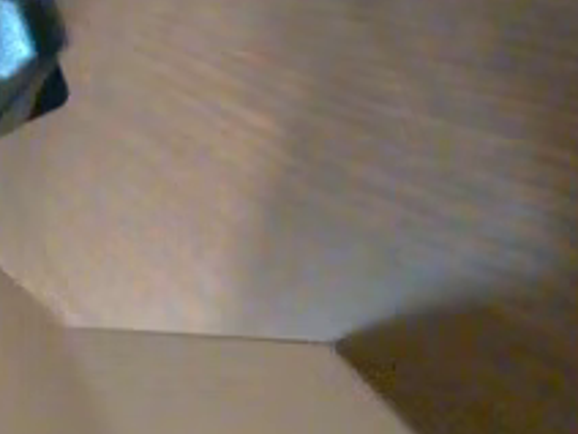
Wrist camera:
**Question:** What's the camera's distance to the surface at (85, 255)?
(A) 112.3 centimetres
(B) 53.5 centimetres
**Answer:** B

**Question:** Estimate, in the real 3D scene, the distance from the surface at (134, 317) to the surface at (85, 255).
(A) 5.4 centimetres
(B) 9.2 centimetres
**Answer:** B

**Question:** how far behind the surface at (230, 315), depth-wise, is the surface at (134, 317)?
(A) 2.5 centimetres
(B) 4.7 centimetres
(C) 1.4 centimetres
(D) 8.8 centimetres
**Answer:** D

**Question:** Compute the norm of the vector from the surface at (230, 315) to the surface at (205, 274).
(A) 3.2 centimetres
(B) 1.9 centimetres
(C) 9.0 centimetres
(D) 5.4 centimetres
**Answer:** A

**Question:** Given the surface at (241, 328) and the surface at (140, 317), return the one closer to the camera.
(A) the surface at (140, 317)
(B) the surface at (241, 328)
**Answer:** B

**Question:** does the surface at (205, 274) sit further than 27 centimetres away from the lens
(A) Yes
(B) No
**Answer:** A

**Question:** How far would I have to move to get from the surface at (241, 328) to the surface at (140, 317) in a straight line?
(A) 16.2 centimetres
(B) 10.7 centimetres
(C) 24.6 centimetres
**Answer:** B

